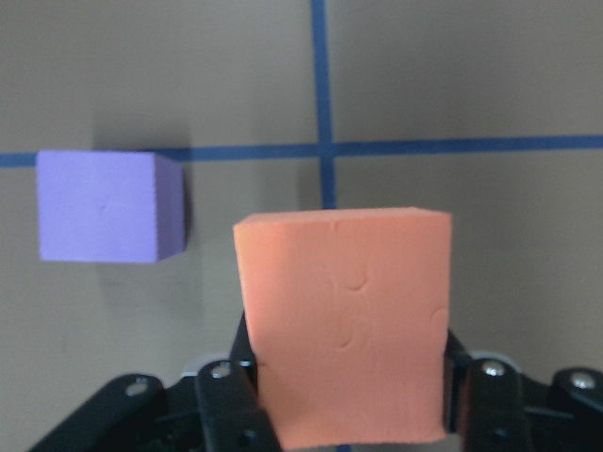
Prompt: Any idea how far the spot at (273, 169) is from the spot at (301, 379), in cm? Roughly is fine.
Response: It comes to 19 centimetres.

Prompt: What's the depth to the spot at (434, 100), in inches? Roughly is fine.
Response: 12 inches.

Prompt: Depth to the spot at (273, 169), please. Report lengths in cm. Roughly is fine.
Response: The spot at (273, 169) sits about 30 centimetres away.

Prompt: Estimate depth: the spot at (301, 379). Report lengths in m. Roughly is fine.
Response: 0.13 metres or so.

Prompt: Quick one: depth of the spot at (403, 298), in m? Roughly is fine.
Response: Roughly 0.12 metres.

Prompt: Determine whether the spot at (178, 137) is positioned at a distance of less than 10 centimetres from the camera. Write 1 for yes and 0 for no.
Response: 0

